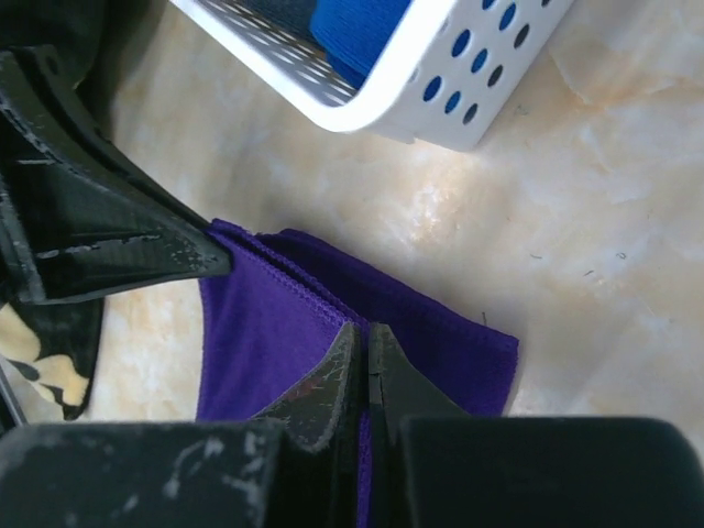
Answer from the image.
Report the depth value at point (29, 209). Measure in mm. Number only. 192
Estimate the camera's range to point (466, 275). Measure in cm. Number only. 19.1
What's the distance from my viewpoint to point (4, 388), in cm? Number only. 51.2
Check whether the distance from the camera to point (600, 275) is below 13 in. Yes.
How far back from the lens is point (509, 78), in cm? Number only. 16.8
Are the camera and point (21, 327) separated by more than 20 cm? Yes.
